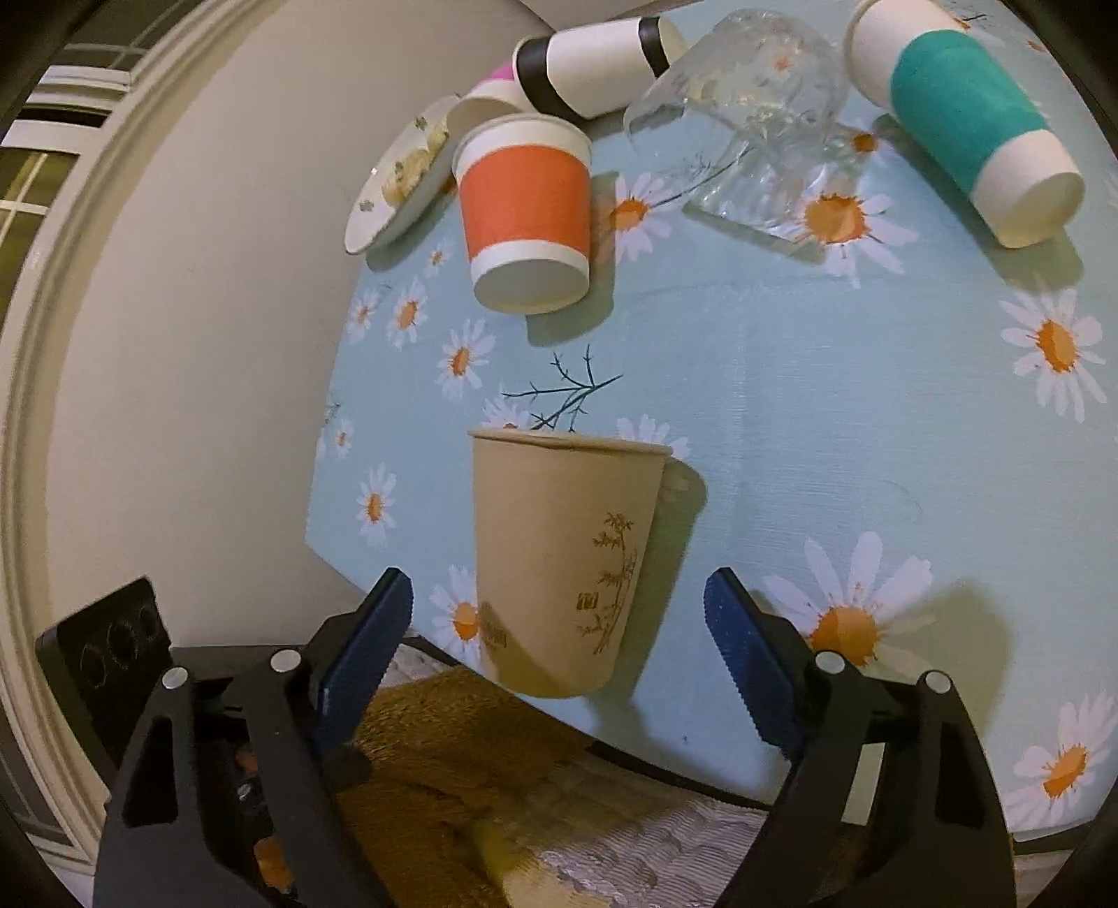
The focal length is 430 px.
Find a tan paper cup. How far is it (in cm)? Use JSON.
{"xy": [564, 506], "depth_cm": 11.7}
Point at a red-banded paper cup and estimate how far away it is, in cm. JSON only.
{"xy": [522, 168], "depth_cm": 16.2}
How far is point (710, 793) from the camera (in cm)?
35.8
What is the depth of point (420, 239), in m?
0.341
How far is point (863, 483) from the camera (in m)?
0.113
